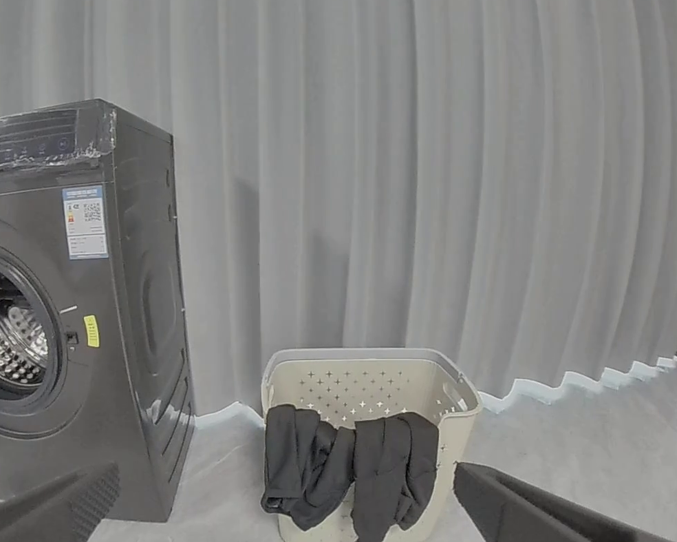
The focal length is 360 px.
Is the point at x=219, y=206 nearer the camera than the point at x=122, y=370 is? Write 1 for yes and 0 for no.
0
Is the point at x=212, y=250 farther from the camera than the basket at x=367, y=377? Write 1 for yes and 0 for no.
1
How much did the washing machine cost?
The photo can't tell me that.
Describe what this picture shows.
A dark front-loading washing machine stands at the left, with a pale laundry basket holding dark clothing beside it, in front of a long grey curtain, and dark gripper parts show at the lower edges.
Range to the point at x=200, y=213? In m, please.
0.892 m or so.
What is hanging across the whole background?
A grey curtain.
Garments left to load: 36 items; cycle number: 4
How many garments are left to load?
There are 36 items left to load.
